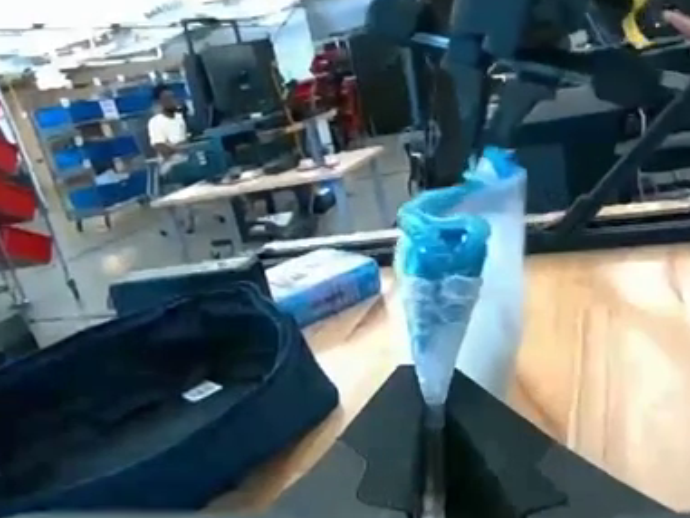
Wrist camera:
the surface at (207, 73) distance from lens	3544mm.
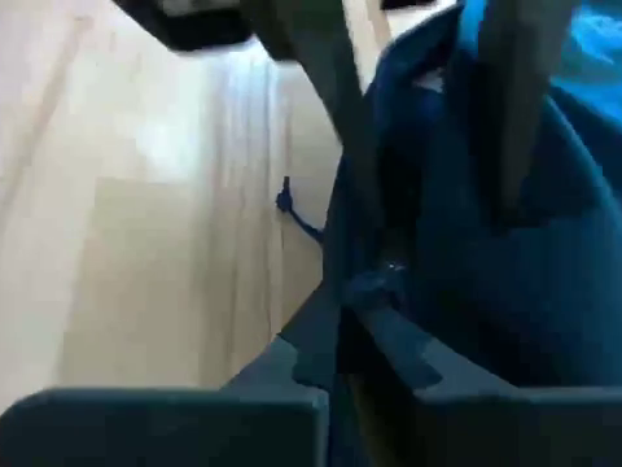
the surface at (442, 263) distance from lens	124mm.
